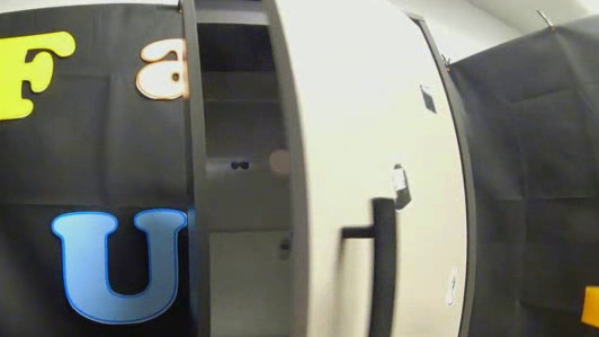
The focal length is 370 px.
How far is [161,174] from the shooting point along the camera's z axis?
81.0 cm

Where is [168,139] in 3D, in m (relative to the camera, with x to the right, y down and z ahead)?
(-0.315, -0.088, 0.843)

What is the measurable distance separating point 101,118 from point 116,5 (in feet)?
1.526

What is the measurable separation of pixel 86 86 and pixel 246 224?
0.582 meters

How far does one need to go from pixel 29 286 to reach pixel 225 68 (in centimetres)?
71.5

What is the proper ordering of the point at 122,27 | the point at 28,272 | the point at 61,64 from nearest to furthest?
1. the point at 28,272
2. the point at 61,64
3. the point at 122,27

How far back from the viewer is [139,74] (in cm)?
87.0

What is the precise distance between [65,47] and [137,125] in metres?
0.351

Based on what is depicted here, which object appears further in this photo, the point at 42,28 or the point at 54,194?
the point at 42,28

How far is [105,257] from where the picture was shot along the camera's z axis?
2.284 ft

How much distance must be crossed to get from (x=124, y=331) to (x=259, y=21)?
774 millimetres

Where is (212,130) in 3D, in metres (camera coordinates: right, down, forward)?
(-0.172, -0.090, 0.714)

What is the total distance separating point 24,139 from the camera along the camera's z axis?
27.02 inches

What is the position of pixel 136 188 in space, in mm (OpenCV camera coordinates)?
(-376, 48, 775)

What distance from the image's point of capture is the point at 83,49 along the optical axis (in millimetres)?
823

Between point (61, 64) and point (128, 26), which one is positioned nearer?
point (61, 64)

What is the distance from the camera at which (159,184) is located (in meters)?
0.801

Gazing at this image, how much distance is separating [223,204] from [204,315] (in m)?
0.351

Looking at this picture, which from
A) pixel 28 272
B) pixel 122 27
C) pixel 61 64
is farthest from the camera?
pixel 122 27

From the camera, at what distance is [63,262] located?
653 mm

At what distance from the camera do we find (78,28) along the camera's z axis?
2.734ft

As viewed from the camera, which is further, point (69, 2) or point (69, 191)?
point (69, 2)

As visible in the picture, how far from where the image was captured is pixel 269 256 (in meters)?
0.678
